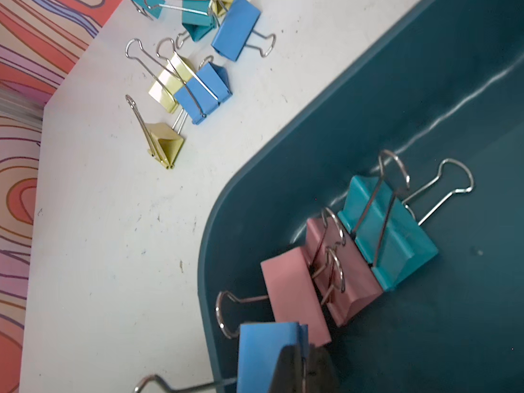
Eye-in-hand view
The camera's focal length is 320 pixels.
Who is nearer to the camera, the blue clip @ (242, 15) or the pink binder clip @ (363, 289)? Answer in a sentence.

Of the two, the blue clip @ (242, 15) and the pink binder clip @ (363, 289), the one nearest the camera is the pink binder clip.

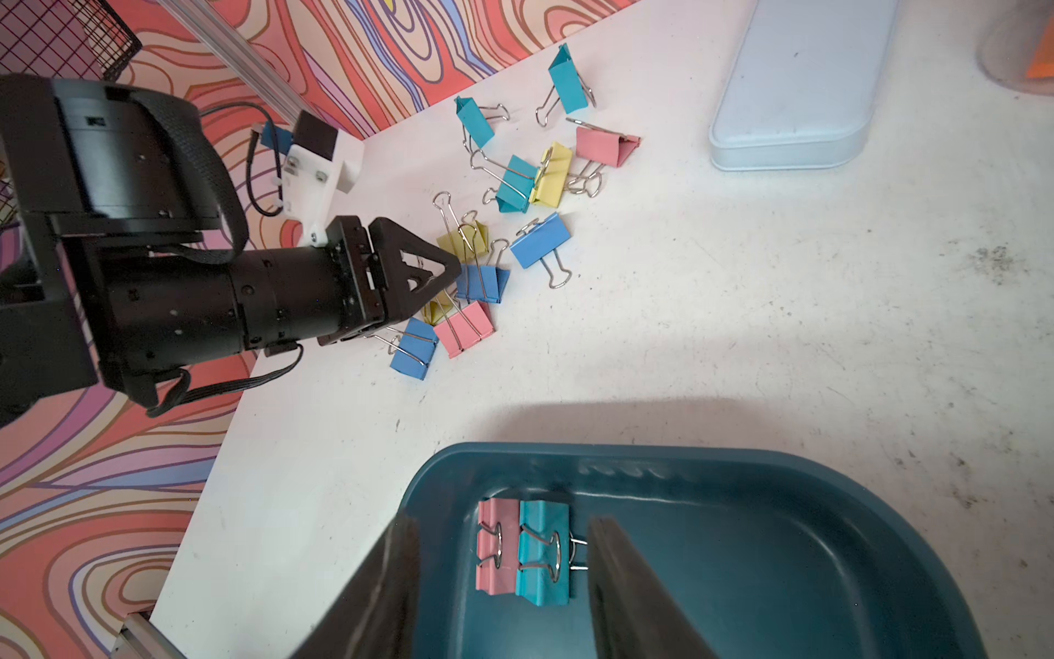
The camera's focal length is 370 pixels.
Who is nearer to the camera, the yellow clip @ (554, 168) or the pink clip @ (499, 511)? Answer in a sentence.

Of the two, the yellow clip @ (554, 168) and the pink clip @ (499, 511), the one nearest the camera is the pink clip.

